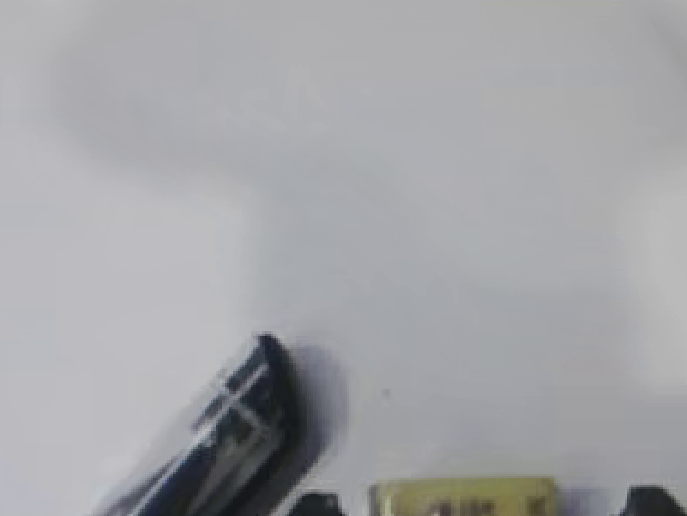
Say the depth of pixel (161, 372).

About 145 millimetres

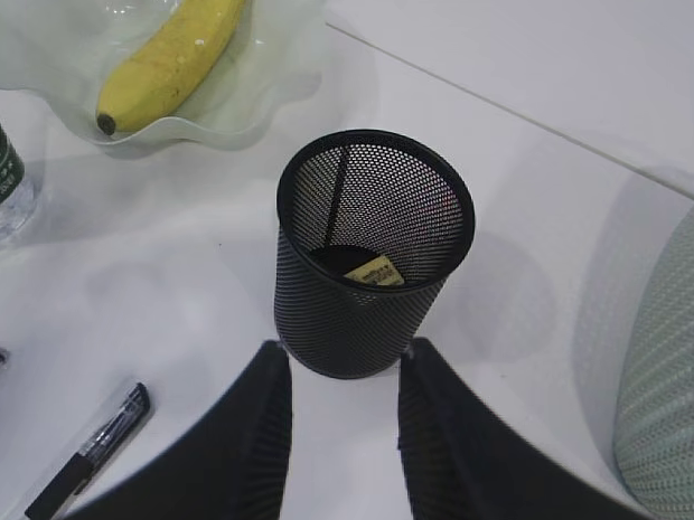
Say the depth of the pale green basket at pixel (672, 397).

About 233 millimetres

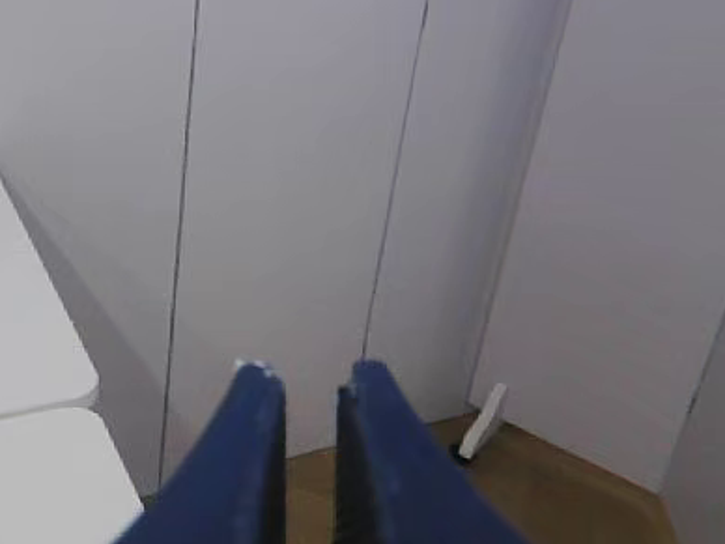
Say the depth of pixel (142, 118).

About 1279 millimetres

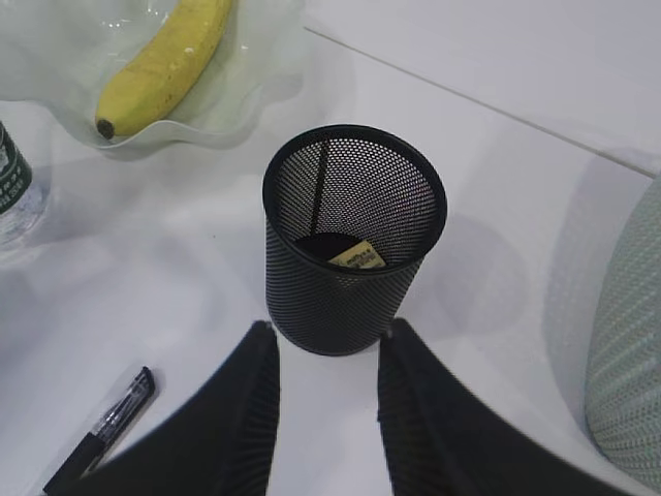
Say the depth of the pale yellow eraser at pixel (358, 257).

About 306 millimetres

